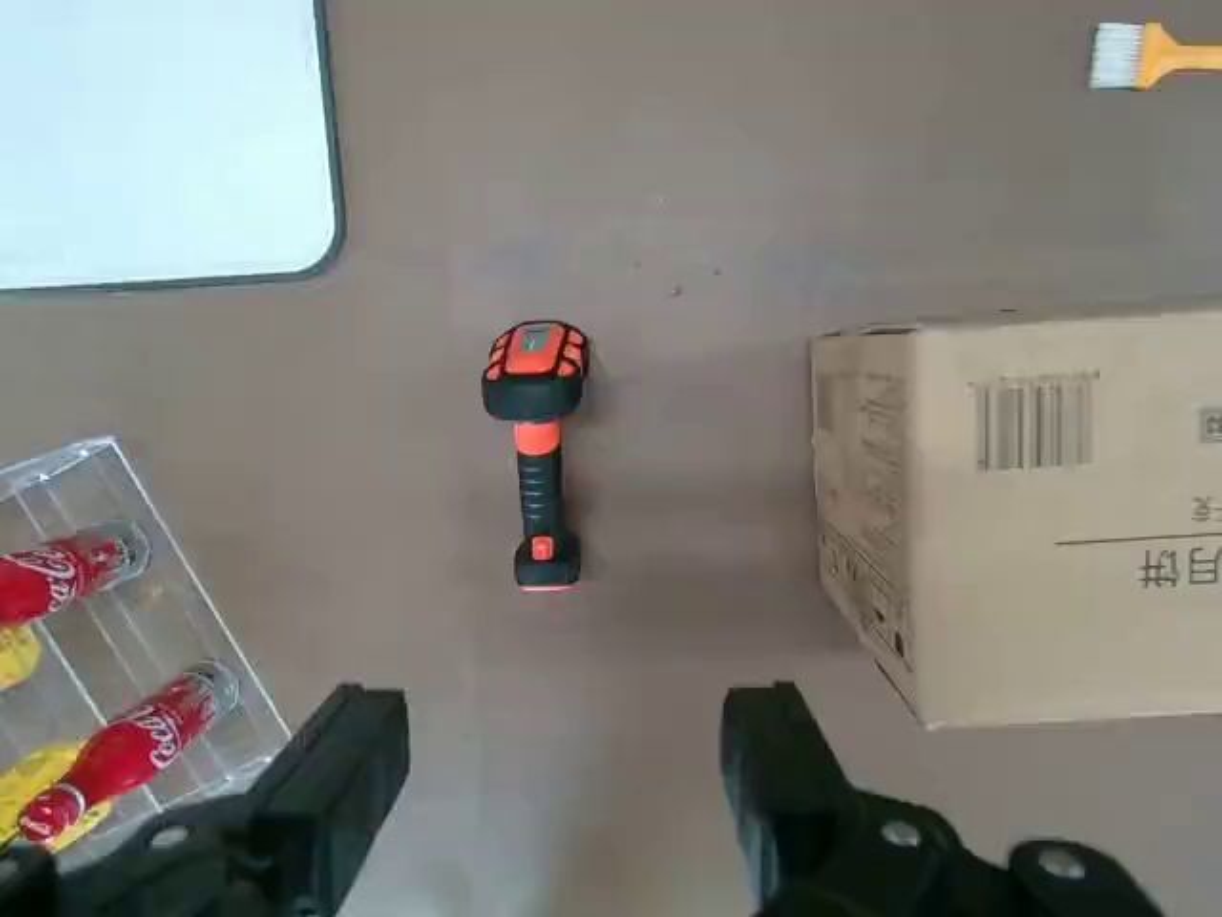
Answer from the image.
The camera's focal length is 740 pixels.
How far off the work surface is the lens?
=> The camera is at 23.2 inches.
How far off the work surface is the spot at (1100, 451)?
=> Its height is 9.4 inches.
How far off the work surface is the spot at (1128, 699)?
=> It's 9.5 inches up.
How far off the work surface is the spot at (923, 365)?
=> Its height is 9.2 inches.
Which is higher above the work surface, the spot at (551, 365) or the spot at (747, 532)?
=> The spot at (551, 365) is higher.
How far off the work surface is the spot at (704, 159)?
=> Its height is 0.0 inches.
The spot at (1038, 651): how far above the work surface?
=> Its height is 9.4 inches.
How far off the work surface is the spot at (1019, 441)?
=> Its height is 9.4 inches.
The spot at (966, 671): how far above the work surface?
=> It's 9.3 inches up.
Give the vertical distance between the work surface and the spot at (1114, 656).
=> It's 9.5 inches up.
